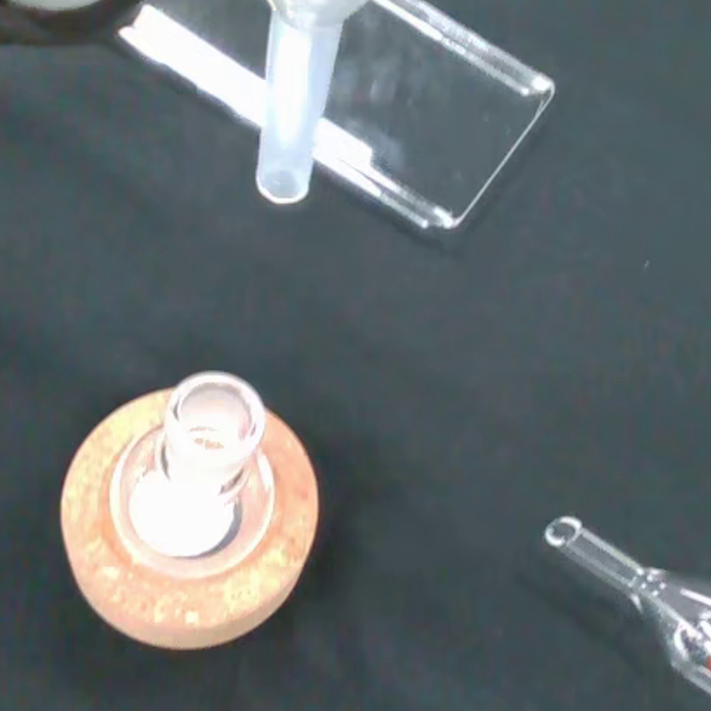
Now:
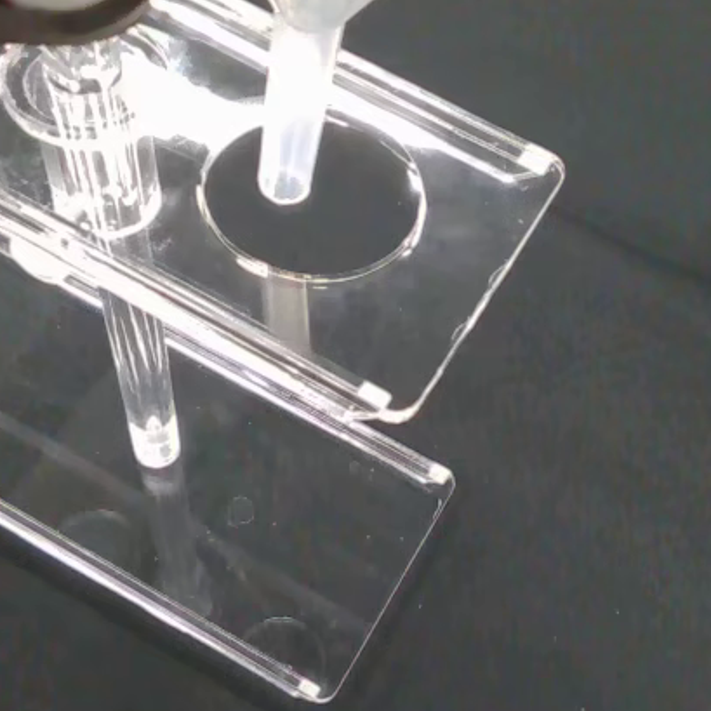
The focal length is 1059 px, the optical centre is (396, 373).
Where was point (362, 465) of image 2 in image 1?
[476, 73]
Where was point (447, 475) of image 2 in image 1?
[548, 86]
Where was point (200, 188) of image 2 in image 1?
out of view
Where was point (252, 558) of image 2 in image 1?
[390, 126]
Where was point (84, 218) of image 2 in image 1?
out of view
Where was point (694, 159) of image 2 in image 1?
out of view
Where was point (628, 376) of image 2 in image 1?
[692, 39]
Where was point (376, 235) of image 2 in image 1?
out of view
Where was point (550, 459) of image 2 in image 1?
[627, 90]
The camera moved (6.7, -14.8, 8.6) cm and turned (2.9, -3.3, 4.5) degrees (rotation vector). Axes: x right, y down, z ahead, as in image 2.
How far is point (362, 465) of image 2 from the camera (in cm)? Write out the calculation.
Match in image 1: (476, 73)
Lens distortion: small
With the camera's turn undone = (476, 73) rotated by (-2.9, 3.3, -4.5) degrees = (515, 121)
Parallax in y = 121 - 465 = -344 px
Pixels from centre = 121 - 373 = -252 px
Depth = (focal length · move down - pixels from centre · move ahead) / parallax = (1059 · (-14.8) - (-252) · 8.6) / (-344) = (-15673.2 - (-2167.2)) / (-344) = -13506 / (-344) = 39.3 cm
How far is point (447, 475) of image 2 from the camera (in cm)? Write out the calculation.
Match in image 1: (548, 86)
Lens distortion: small
With the camera's turn undone = (548, 86) rotated by (-2.9, 3.3, -4.5) degrees = (588, 127)
Parallax in y = 127 - 475 = -348 px
Pixels from centre = 127 - 373 = -246 px
Depth = (focal length · move down - pixels from centre · move ahead) / parallax = (1059 · (-14.8) - (-246) · 8.6) / (-348) = (-15673.2 - (-2115.6)) / (-348) = -13557.6 / (-348) = 39.0 cm
